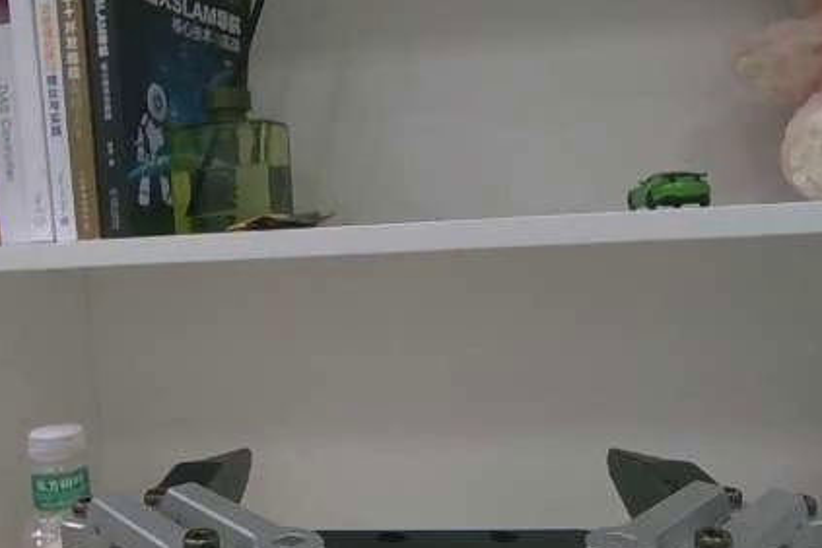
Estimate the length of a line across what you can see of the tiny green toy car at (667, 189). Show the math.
True span ~ 5.7 cm
Edges: (629, 192), (710, 187)
Span in pixels = sqrt((710 - 629)**2 + (192 - 187)**2) = 81 px
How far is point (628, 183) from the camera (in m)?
0.680
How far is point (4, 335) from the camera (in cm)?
66.8
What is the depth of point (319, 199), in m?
0.737
